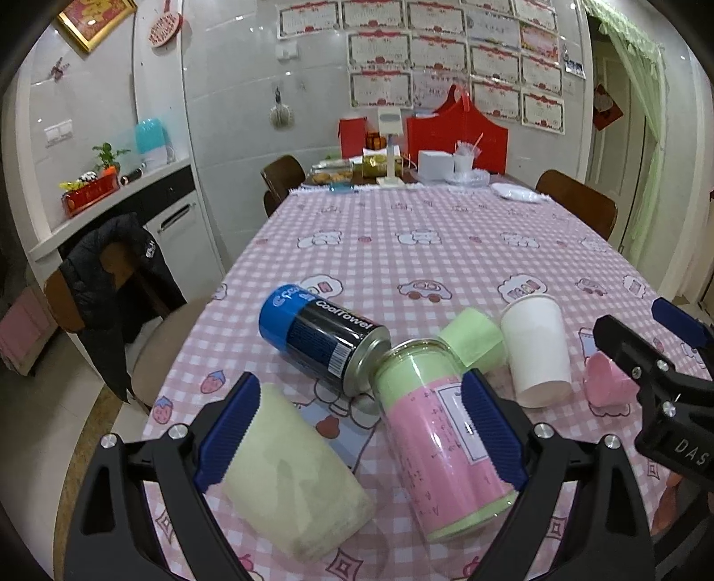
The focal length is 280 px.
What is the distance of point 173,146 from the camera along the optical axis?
1057 mm

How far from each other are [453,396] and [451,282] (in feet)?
0.76

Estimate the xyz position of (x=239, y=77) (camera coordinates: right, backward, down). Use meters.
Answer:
(-0.549, -0.907, -0.998)

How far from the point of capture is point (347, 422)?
208 mm

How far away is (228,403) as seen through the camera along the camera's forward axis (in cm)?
8.5

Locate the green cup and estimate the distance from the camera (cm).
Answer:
[472, 335], 20.9 cm

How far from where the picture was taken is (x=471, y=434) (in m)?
0.13

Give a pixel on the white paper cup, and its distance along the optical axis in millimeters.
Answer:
[535, 349], 190 millimeters

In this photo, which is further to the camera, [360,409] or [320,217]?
[320,217]

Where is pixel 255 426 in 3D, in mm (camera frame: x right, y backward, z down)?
(-57, -134, 76)

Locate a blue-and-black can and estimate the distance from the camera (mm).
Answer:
[321,335], 210 mm

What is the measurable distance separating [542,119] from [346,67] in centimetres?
96.6

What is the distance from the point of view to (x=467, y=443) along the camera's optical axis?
0.407 ft

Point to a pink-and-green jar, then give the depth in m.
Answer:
[438,442], 0.131 m

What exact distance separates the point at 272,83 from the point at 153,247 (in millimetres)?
867

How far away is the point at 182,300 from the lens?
0.87 m

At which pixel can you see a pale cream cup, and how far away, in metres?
(294, 478), 0.115 metres

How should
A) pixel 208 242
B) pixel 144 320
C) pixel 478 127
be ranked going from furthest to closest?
pixel 208 242
pixel 478 127
pixel 144 320

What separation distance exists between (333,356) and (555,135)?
1.55 meters

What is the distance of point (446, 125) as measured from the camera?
880 millimetres

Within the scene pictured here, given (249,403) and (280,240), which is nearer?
(249,403)

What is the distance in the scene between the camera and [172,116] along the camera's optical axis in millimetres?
964
